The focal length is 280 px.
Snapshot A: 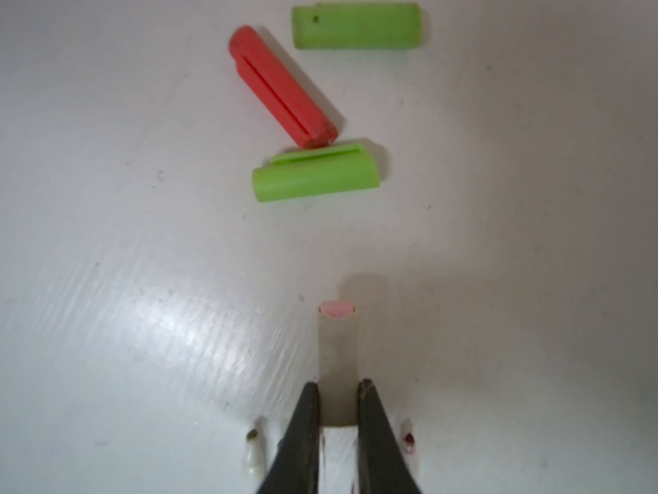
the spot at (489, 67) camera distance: 10 cm.
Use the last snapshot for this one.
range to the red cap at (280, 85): 9 cm.
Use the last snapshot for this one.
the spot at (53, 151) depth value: 9 cm.
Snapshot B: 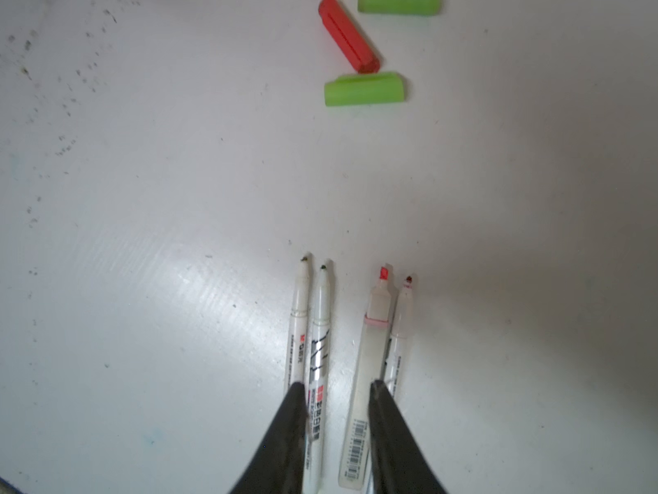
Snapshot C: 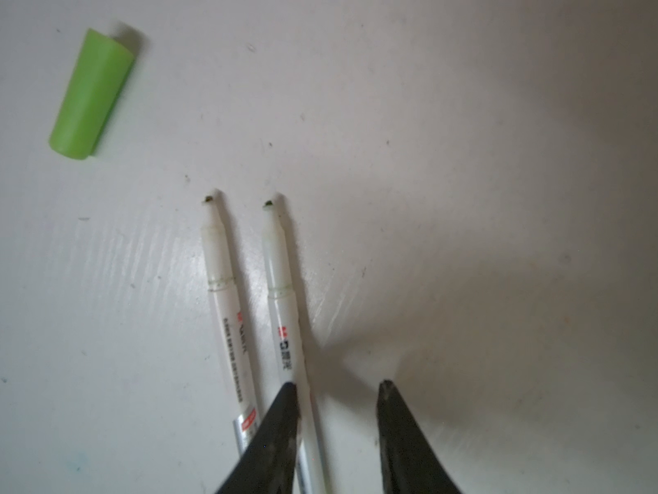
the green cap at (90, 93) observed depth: 9 cm.
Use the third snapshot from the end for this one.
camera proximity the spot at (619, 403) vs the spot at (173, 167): The spot at (173, 167).
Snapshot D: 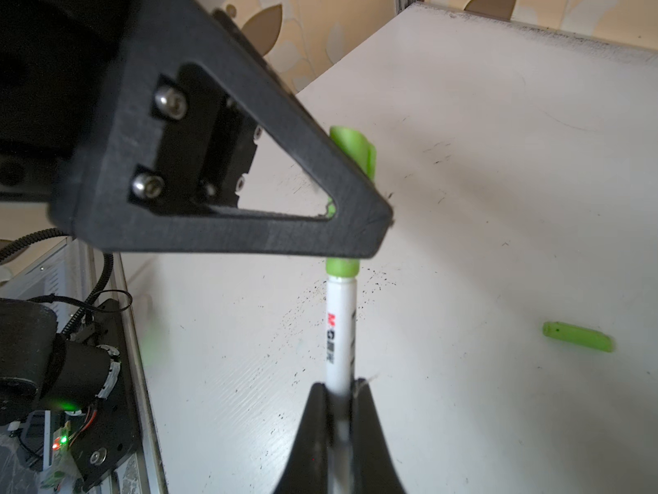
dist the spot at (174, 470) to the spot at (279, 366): 13 cm.
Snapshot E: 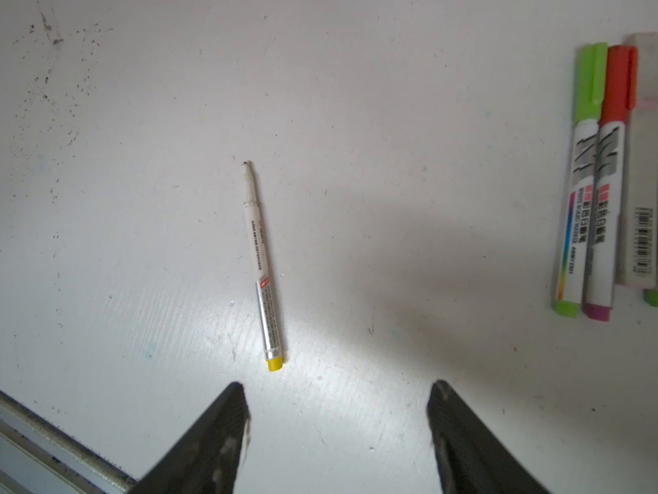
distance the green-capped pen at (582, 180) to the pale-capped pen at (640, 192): 3 cm.
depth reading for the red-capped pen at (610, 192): 16 cm.
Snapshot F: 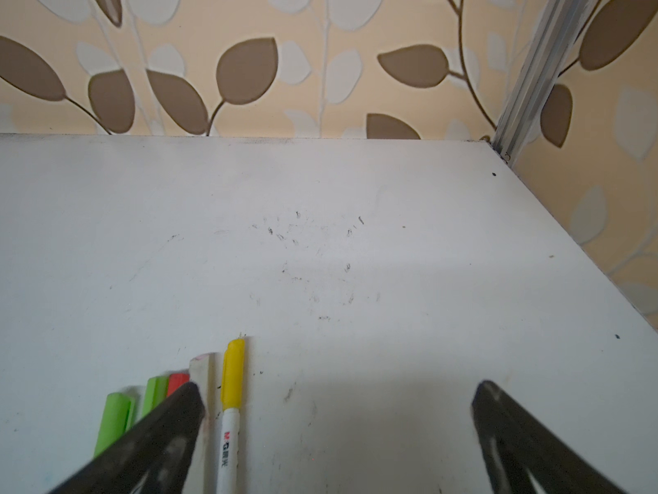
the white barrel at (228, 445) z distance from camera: 16 cm.
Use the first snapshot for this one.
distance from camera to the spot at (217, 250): 10 cm.
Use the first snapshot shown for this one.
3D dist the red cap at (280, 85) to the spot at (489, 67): 8 cm.
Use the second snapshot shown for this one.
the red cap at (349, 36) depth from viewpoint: 15 cm.
